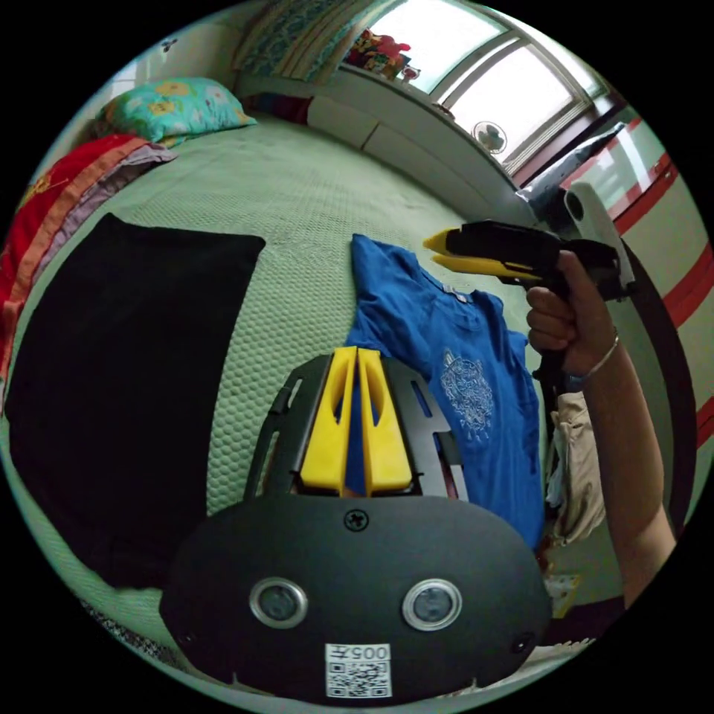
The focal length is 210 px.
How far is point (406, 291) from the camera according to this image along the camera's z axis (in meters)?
0.396

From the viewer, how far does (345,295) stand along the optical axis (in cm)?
32.5

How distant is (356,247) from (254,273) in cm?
20.4

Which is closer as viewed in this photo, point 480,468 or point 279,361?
point 279,361

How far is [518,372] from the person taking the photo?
53.2 cm

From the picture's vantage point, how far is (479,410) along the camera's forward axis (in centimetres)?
39.8

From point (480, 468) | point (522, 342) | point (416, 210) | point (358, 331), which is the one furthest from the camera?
point (416, 210)

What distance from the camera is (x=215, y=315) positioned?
204 mm

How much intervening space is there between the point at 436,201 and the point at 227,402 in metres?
1.802

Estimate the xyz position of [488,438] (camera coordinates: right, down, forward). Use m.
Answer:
(0.273, 0.160, 0.381)

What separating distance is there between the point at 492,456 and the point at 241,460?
1.508ft

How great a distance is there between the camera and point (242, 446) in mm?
183

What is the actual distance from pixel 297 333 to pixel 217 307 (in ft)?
0.347

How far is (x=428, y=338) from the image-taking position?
0.386m

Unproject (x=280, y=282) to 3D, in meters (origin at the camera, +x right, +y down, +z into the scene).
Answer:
(-0.116, -0.117, 0.276)

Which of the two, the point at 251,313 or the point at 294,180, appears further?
the point at 294,180

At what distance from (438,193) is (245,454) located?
221.8 cm

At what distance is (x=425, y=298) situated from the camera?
1.398 ft

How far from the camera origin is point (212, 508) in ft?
0.474

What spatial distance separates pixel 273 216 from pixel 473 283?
2.312 ft

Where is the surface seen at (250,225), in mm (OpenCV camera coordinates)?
(-198, -247, 296)

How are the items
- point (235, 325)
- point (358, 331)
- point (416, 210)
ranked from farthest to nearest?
point (416, 210)
point (358, 331)
point (235, 325)

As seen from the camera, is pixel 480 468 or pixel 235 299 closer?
pixel 235 299
